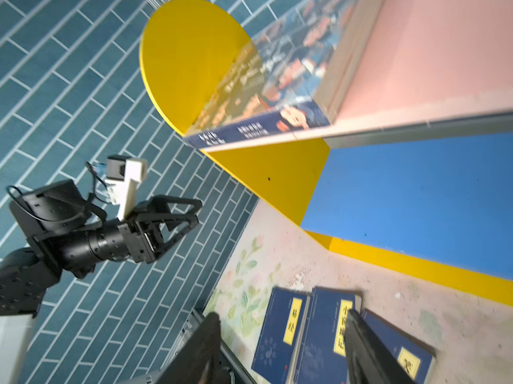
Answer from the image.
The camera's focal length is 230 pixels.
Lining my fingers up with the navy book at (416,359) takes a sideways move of 23 centimeters right.
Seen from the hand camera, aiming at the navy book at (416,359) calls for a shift down.
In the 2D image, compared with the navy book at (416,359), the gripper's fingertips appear higher.
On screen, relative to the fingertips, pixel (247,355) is lower.
